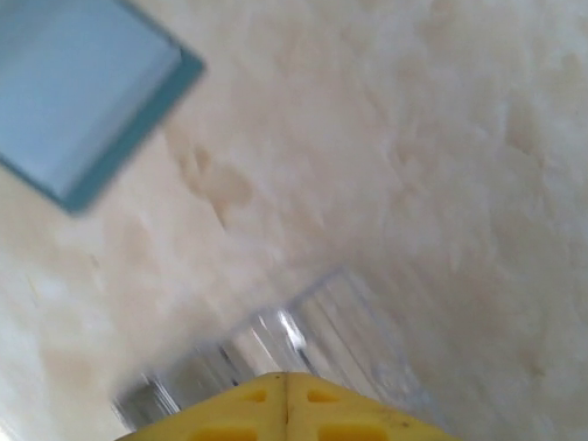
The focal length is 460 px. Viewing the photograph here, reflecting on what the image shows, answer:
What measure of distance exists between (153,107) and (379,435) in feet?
0.69

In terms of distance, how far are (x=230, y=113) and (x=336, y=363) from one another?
0.479ft

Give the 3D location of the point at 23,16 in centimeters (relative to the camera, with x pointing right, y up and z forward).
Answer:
(-13.3, 10.0, 22.2)

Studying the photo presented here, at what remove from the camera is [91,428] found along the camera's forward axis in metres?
0.21

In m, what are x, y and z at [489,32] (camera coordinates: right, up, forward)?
(0.126, 0.122, 0.298)

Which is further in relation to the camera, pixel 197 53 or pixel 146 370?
pixel 197 53

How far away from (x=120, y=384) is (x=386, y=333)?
0.463 feet

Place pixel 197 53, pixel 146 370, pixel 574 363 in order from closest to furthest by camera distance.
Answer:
pixel 146 370 → pixel 197 53 → pixel 574 363

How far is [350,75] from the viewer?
269 millimetres

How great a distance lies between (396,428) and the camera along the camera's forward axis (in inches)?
2.69

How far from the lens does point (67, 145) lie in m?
0.22

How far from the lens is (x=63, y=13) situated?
0.23m

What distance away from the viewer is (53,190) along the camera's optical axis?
0.718ft

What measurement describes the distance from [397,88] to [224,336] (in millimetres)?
174

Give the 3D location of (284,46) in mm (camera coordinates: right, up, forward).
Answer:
(-6, 99, 260)

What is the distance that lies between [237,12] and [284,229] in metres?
0.12

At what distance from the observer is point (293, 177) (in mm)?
252

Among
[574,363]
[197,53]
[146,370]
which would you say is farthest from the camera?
[574,363]

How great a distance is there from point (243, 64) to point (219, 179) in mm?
66

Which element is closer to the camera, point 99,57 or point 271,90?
point 99,57

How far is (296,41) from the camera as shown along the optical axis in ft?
0.86

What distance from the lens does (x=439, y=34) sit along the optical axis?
0.944ft
